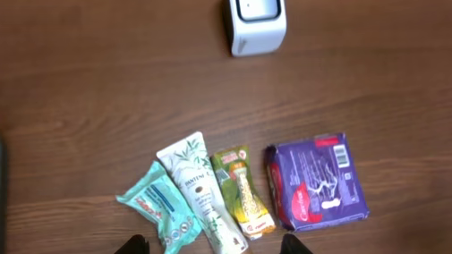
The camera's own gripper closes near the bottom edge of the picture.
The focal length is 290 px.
After a 7 in push forward along its pointing axis, is the end effector still shy of the packet at pixel (x=155, y=197)? -> yep
What's the camera's distance to the barcode at pixel (x=339, y=150)? Answer in a sentence. -> Relative to the camera, the barcode at pixel (x=339, y=150) sits at a depth of 17.0 in.
Figure out whether the barcode at pixel (x=339, y=150) lies left or right of the hand. Answer in a sentence. -> The barcode at pixel (x=339, y=150) is positioned to the gripper's right.
Determine the left-right offset of the packet at pixel (x=155, y=197) from the fingertips. Answer in a sentence. -> Centering the tool tip on the packet at pixel (x=155, y=197) calls for a sideways translation of 3.0 in left.
